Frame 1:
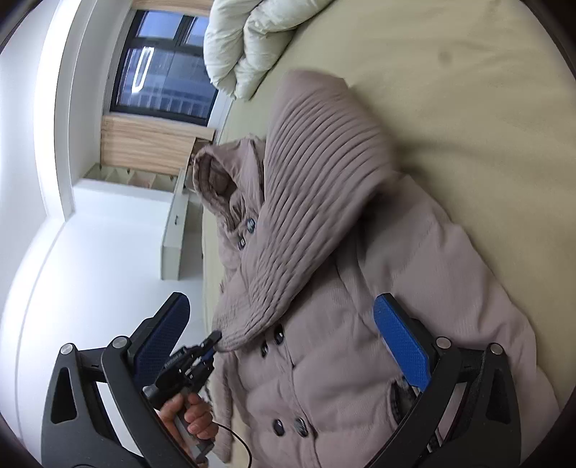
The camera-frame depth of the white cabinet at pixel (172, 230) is 2.06 meters.
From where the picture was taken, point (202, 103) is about 2.55 meters away.
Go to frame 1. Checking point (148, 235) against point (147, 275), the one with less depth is point (147, 275).
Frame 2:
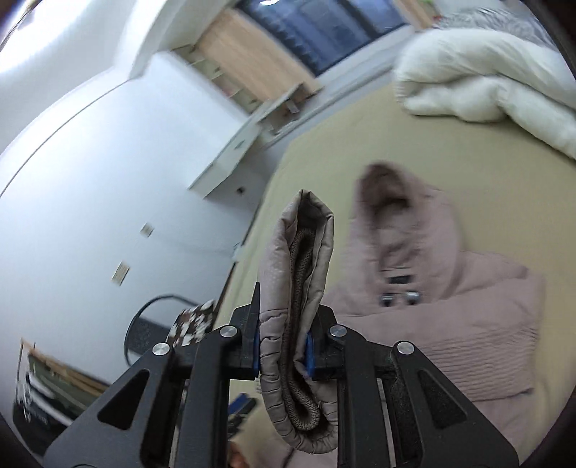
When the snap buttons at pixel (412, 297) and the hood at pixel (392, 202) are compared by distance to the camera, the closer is the snap buttons.
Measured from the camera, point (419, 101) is 0.55 meters away.
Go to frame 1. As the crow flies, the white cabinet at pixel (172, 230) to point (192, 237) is 0.68 meters.
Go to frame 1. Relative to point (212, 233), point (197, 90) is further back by 1.52 meters.
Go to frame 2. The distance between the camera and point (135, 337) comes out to 1.15 meters.
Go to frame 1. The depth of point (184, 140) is 2.63 meters.
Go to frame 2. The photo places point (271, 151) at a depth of 2.44 meters.
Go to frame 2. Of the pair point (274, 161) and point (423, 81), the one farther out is point (274, 161).
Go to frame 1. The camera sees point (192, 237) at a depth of 2.73 meters.
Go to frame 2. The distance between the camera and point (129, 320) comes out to 1.42 meters.
